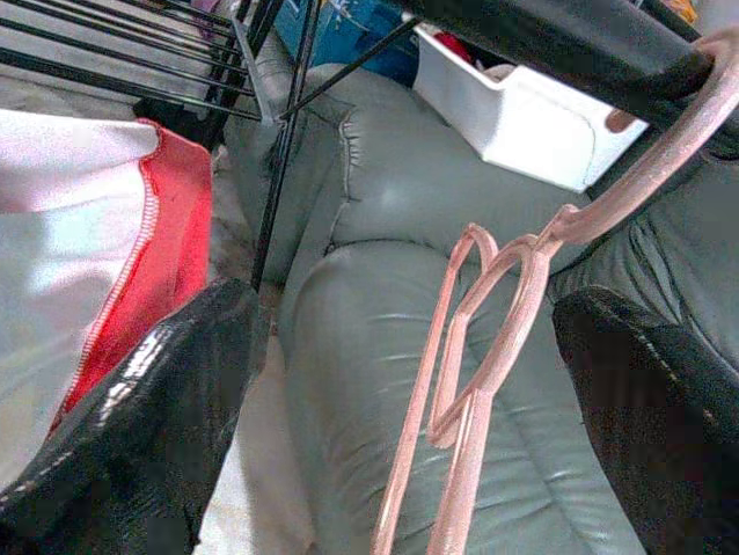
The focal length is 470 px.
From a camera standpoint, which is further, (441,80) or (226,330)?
(441,80)

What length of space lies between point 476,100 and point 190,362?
782 millimetres

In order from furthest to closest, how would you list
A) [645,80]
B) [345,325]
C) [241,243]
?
1. [241,243]
2. [345,325]
3. [645,80]

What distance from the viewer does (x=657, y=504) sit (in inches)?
2.74

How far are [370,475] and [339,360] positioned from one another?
14.6cm

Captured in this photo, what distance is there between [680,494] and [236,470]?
83.4cm

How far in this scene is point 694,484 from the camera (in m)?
0.06

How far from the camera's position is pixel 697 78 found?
0.10 meters

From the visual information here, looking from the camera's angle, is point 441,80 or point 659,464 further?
point 441,80

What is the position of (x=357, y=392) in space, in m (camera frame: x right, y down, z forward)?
(-0.014, 0.136, 0.561)

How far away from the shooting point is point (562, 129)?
2.561 ft

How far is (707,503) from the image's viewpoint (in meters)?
0.06

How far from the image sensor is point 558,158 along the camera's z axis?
2.709ft

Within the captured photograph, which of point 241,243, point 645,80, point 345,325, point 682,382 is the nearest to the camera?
point 682,382

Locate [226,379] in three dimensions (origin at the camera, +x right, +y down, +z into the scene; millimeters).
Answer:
(-25, 18, 82)

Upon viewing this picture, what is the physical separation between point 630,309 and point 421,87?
86.7 cm

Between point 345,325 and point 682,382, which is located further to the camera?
point 345,325

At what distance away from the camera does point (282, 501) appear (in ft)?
2.59

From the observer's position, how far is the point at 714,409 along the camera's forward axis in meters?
0.06

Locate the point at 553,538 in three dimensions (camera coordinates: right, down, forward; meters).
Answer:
(0.178, 0.252, 0.455)

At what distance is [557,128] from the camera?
776mm

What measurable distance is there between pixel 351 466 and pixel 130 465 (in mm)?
487

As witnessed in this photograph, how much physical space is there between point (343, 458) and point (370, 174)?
36.9 cm
